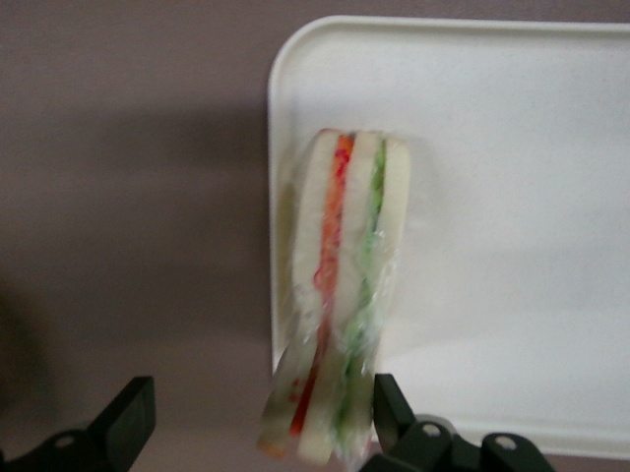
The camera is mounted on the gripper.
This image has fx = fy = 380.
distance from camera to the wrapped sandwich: 14.3 centimeters
